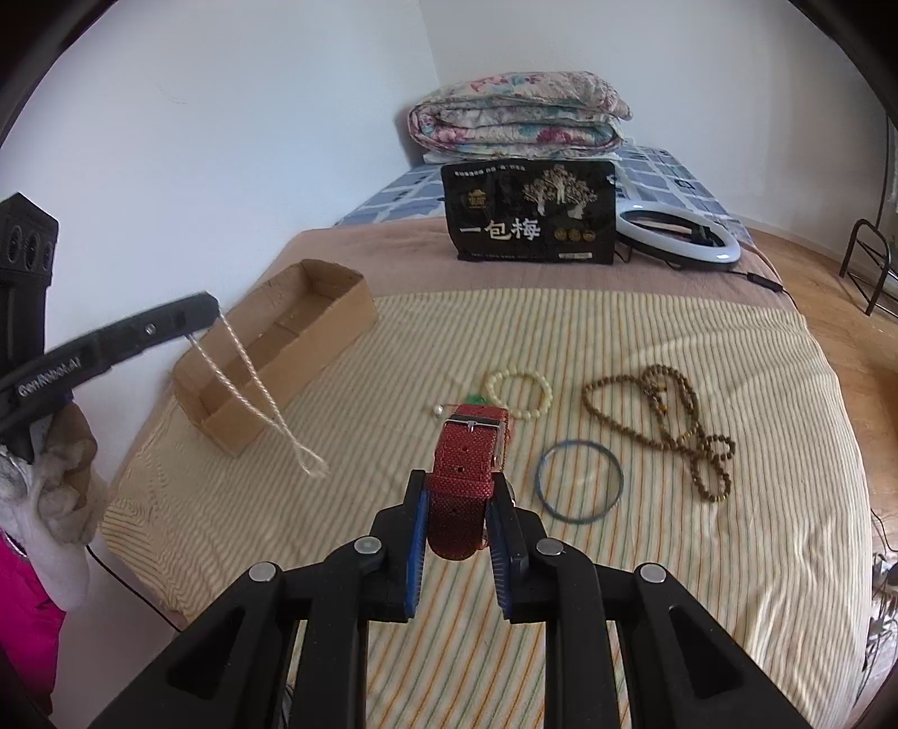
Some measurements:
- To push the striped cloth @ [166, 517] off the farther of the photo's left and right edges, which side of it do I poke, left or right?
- left
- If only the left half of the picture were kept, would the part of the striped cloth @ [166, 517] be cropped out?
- no
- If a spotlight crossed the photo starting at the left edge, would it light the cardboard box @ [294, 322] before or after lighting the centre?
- before
